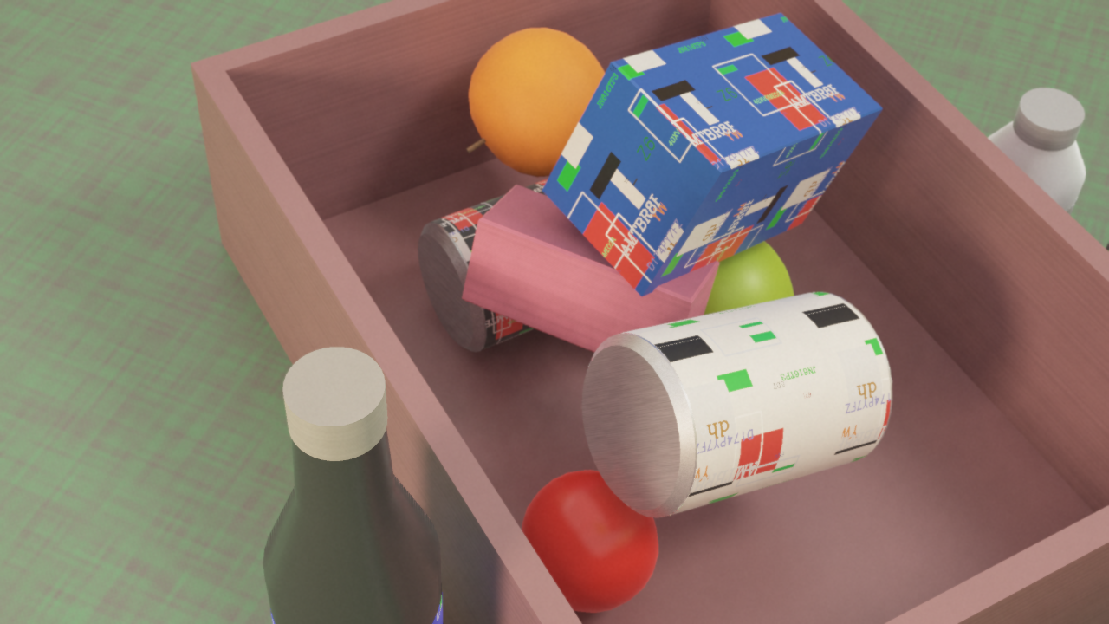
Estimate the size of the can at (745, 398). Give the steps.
True size ≈ 12.7 cm
Opposite edges: (586, 438), (888, 363)
Apparent size = √((888 - 586)² + (438 - 363)²) = 311 px
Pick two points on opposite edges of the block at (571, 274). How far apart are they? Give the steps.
True size ≈ 9.8 cm
Opposite edges: (475, 237), (686, 318)
Apparent size = √((686 - 475)² + (318 - 237)²) = 226 px
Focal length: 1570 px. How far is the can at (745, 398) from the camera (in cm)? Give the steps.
Depth = focal length · true size / apparent size = 1570 · 12.7 / 311 = 64.1 cm
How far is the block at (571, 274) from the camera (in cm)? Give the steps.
Depth = focal length · true size / apparent size = 1570 · 9.8 / 226 = 68.1 cm
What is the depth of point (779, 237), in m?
0.828
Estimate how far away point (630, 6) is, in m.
0.830
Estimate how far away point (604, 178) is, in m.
0.644
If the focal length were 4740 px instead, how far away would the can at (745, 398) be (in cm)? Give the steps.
Depth = focal length · true size / apparent size = 4740 · 12.7 / 311 = 193.6 cm
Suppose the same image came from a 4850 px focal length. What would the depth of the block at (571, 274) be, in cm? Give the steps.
Depth = focal length · true size / apparent size = 4850 · 9.8 / 226 = 210.3 cm
